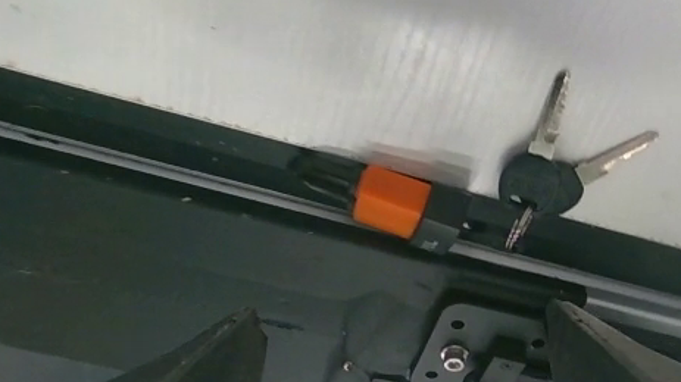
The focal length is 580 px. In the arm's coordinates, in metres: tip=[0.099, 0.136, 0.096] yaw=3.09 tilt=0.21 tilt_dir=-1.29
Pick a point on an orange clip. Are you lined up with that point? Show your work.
Orange clip: pixel (391, 202)
Spot straight below the gripper: (422, 146)
Error right in the picture ≈ -0.010 m
Error up in the picture ≈ -0.015 m
Picture right, in the arm's axes = (cos(yaw), sin(yaw)) = (cos(3.09), sin(3.09)) = (-0.999, 0.052)
Picture up, in the arm's axes = (-sin(yaw), cos(yaw)) = (-0.052, -0.999)
Move = error right * picture right + error up * picture up = -0.010 * (-0.999, 0.052) + (-0.015) * (-0.052, -0.999) = (0.011, 0.014) m
Goal = tip + move = (0.099, 0.136) + (0.011, 0.014) = (0.110, 0.150) m
Distance to move = sqrt(0.011^2 + 0.014^2) = 0.018 m
Lined up (within 0.02 m)? 0.018 < 0.02, so yes
